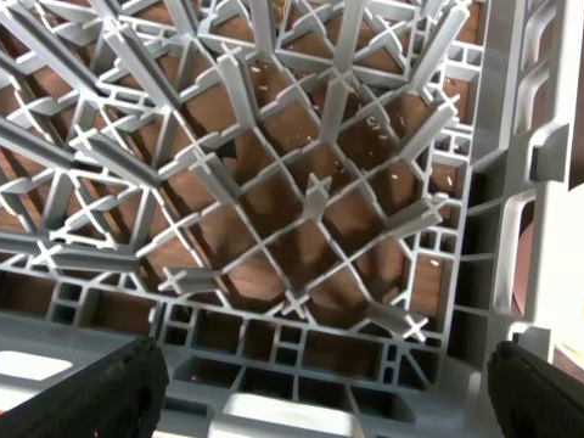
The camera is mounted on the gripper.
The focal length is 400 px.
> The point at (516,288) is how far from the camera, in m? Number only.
0.233
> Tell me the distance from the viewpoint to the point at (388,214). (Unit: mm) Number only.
263
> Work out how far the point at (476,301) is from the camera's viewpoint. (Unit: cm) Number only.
22.3
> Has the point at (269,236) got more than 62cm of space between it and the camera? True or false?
False.
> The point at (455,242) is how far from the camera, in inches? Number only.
9.8
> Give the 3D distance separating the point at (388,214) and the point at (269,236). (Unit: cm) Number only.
8.2
